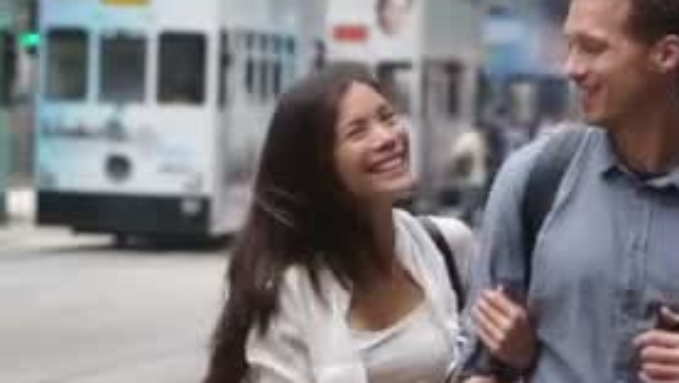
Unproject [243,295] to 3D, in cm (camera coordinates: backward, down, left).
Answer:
(-519, 17, 16)

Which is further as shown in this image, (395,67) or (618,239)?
(395,67)

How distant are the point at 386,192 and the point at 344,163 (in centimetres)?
8

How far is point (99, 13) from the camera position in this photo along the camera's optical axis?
38.0m

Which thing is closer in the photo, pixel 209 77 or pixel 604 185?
pixel 604 185

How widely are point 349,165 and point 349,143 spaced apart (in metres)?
0.04

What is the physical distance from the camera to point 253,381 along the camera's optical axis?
5.26 meters

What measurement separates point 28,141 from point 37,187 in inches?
1354

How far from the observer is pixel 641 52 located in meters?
4.62

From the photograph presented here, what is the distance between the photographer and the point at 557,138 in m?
4.75

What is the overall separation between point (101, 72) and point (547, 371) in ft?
110

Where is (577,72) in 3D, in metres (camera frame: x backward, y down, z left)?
(-4.64, -0.18, -0.35)

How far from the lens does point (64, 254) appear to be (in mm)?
38072

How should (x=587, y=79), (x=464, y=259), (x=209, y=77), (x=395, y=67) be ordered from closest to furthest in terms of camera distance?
(x=587, y=79)
(x=464, y=259)
(x=209, y=77)
(x=395, y=67)

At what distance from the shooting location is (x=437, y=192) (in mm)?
45676

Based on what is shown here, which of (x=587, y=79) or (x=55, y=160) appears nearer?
(x=587, y=79)

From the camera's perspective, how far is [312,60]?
43814 mm

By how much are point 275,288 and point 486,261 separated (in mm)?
562

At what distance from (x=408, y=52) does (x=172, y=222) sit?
39.4ft

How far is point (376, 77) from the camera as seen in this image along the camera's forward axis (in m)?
5.41

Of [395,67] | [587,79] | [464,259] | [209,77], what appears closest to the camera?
[587,79]

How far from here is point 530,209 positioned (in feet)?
15.5

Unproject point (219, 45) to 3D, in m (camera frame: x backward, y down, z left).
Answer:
(-38.07, -1.78, 1.46)
